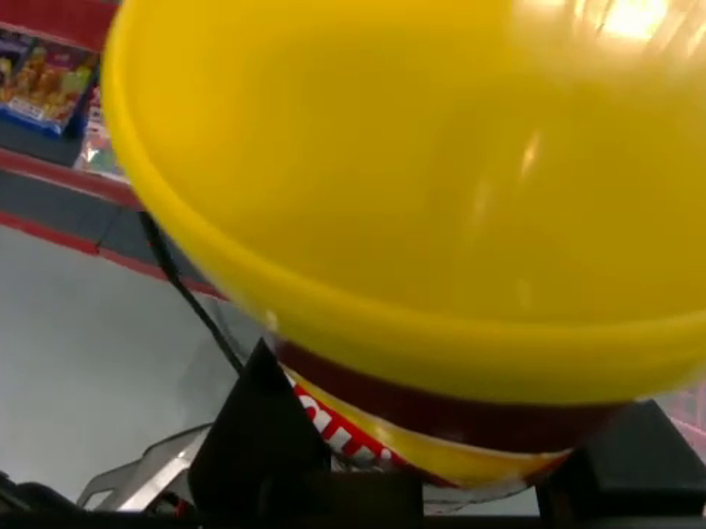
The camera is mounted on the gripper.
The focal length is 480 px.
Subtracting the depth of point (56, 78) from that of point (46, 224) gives 421 mm.
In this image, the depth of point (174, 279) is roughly 1178 mm.
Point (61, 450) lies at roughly 1173 mm from the camera.
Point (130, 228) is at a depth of 1239 mm.
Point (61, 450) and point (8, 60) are 856 mm apart.
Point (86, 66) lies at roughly 862 mm from the camera.
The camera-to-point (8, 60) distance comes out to 917 mm.
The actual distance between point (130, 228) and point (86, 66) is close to 465 mm.
